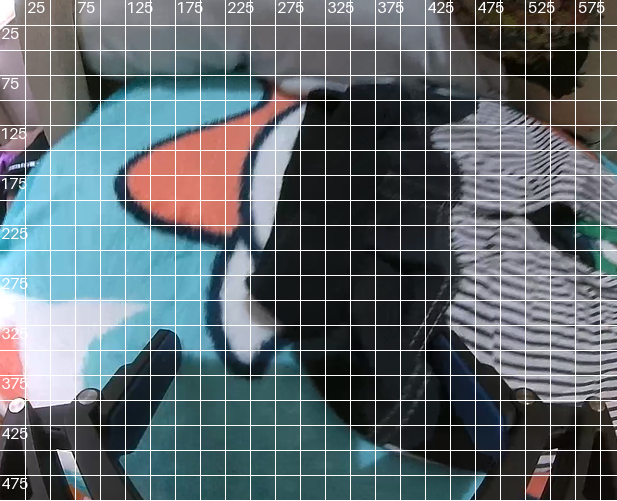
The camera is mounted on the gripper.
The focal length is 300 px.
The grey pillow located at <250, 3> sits 16 centimeters from the camera.
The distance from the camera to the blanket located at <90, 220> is 13 centimeters.
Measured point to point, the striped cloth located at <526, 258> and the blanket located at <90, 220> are 24 centimeters apart.
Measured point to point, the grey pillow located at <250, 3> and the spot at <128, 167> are 14 centimeters apart.
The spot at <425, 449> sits 8 centimeters from the camera.
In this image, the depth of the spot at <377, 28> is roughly 18 centimeters.
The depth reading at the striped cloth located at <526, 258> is 13 centimeters.
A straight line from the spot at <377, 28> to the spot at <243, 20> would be 10 centimeters long.
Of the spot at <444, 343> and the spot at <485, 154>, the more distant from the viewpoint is the spot at <485, 154>.
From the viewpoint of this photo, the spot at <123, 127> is 18 centimeters away.
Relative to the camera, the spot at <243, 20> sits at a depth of 17 centimeters.
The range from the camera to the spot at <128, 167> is 16 centimeters.
